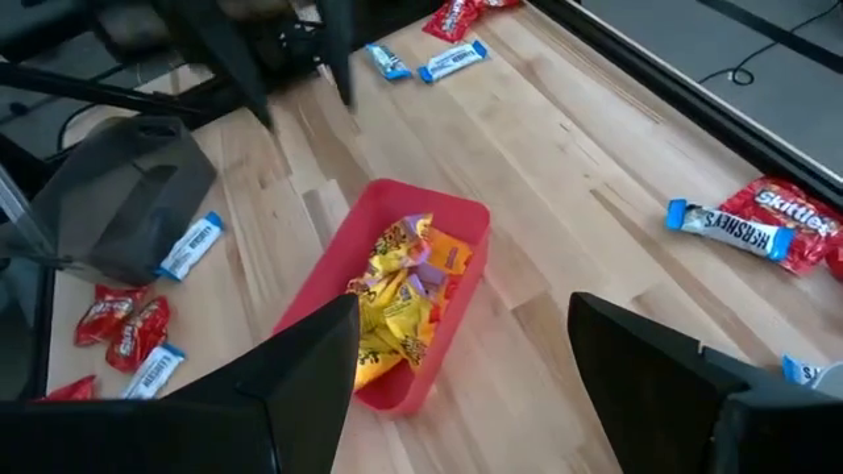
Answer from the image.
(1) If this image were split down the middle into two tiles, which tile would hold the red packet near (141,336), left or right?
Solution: left
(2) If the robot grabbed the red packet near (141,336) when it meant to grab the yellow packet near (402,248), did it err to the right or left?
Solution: left
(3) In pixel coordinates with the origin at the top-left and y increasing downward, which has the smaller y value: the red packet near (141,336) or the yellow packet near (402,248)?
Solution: the yellow packet
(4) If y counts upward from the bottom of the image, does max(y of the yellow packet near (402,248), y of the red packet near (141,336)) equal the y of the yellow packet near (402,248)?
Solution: yes
